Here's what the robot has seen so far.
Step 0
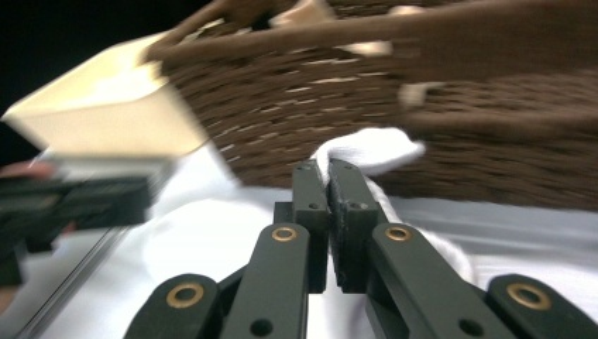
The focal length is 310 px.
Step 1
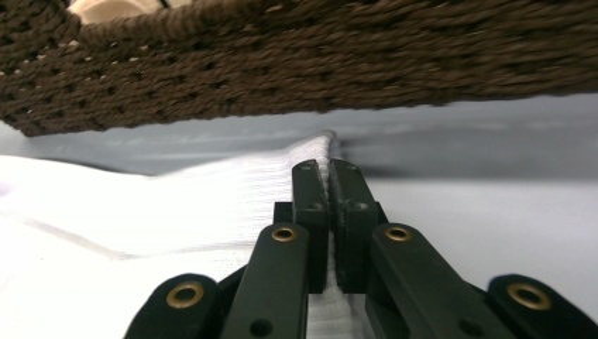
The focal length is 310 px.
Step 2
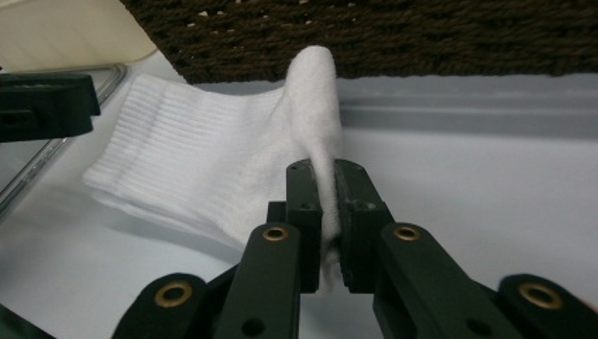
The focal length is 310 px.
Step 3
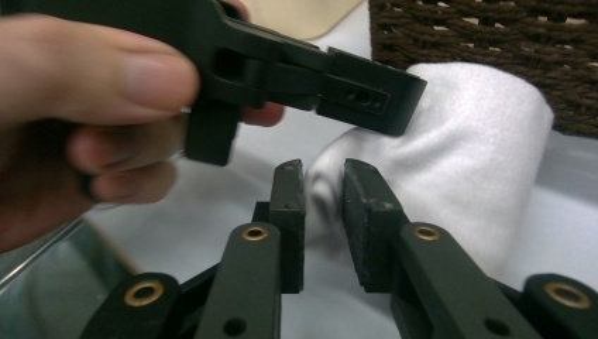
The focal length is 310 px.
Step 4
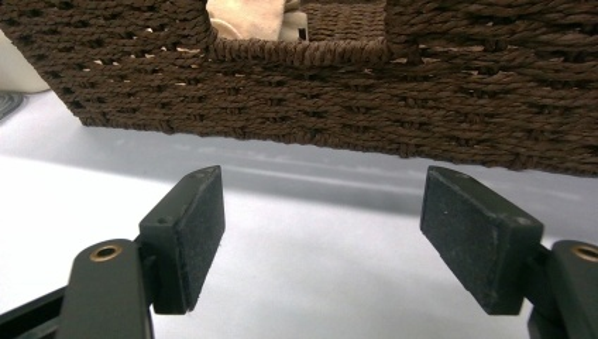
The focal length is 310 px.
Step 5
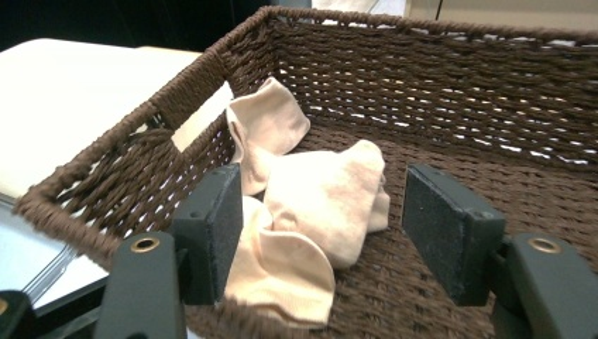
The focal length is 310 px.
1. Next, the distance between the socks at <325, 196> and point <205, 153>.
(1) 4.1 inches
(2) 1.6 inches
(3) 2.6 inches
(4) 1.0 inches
(1)
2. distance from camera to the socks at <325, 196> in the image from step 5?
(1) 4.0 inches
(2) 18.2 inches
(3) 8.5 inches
(3)
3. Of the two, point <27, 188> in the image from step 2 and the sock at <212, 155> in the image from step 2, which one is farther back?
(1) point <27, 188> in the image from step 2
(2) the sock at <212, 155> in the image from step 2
(1)
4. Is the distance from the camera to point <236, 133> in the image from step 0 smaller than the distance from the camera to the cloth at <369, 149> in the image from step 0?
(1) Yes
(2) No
(2)
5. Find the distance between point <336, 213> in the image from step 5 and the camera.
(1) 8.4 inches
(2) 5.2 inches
(1)
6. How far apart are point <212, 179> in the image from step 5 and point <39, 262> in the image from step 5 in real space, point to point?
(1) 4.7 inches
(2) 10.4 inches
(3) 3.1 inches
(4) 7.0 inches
(2)
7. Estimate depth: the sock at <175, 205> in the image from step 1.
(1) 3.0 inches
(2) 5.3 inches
(2)
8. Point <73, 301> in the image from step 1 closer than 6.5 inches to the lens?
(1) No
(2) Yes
(2)
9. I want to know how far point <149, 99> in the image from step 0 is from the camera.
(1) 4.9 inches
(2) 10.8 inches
(2)
